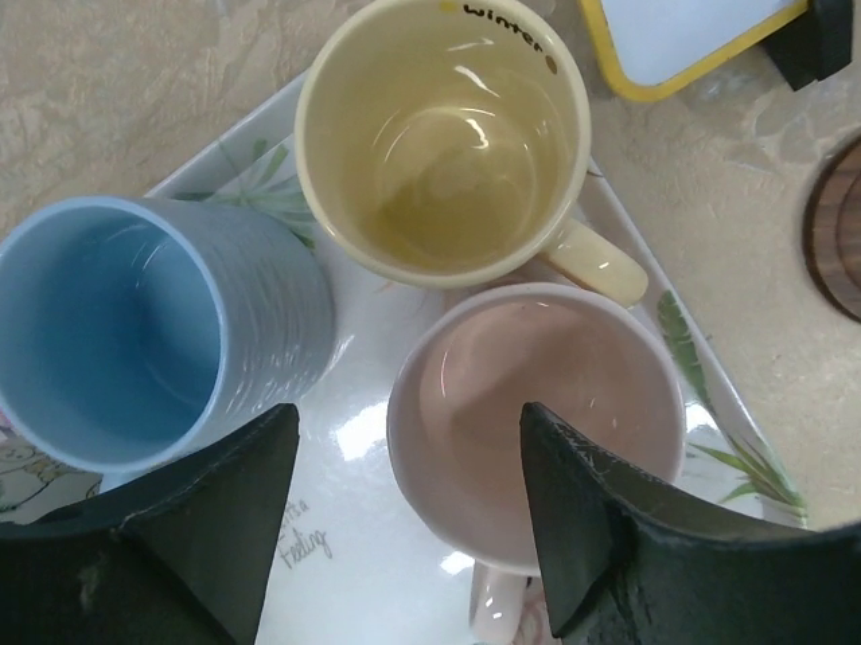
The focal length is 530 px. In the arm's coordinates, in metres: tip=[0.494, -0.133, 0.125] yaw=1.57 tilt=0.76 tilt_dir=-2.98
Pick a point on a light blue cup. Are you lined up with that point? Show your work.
Light blue cup: pixel (163, 321)
Going straight down, the gripper lands at: (418, 401)
Error right in the picture ≈ -0.135 m
Error up in the picture ≈ 0.018 m
Picture right, in the arm's axes = (cos(yaw), sin(yaw)) = (cos(1.57), sin(1.57)) = (0.001, 1.000)
Picture up, in the arm's axes = (-sin(yaw), cos(yaw)) = (-1.000, 0.001)
Move = error right · picture right + error up · picture up = -0.135 · (0.001, 1.000) + 0.018 · (-1.000, 0.001) = (-0.018, -0.135) m
New position = tip + move = (0.494, -0.133) + (-0.018, -0.135) = (0.476, -0.268) m
Distance to move = √((-0.018)² + (-0.135)²) = 0.136 m
Lined up (within 0.02 m)? 0.136 ≥ 0.02, so no
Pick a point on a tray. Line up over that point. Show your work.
Tray: pixel (359, 570)
Going straight down, the gripper lands at: (418, 401)
Error right in the picture ≈ -0.044 m
Error up in the picture ≈ -0.107 m
Picture right, in the arm's axes = (cos(yaw), sin(yaw)) = (cos(1.57), sin(1.57)) = (0.001, 1.000)
Picture up, in the arm's axes = (-sin(yaw), cos(yaw)) = (-1.000, 0.001)
Move = error right · picture right + error up · picture up = -0.044 · (0.001, 1.000) + (-0.107) · (-1.000, 0.001) = (0.107, -0.044) m
New position = tip + move = (0.494, -0.133) + (0.107, -0.044) = (0.601, -0.177) m
Distance to move = √(0.107² + (-0.044)²) = 0.116 m
Lined up before moving (within 0.02 m)? 0.116 ≥ 0.02, so no
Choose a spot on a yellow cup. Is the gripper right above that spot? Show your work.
Yellow cup: pixel (444, 135)
Going straight down, the gripper lands at: (418, 401)
Error right in the picture ≈ 0.000 m
Error up in the picture ≈ 0.100 m
Picture right, in the arm's axes = (cos(yaw), sin(yaw)) = (cos(1.57), sin(1.57)) = (0.001, 1.000)
Picture up, in the arm's axes = (-sin(yaw), cos(yaw)) = (-1.000, 0.001)
Move = error right · picture right + error up · picture up = 0.000 · (0.001, 1.000) + 0.100 · (-1.000, 0.001) = (-0.100, 0.000) m
New position = tip + move = (0.494, -0.133) + (-0.100, 0.000) = (0.394, -0.133) m
Distance to move = √((-0.100)² + 0.000²) = 0.100 m
Lined up (within 0.02 m)? 0.100 ≥ 0.02, so no
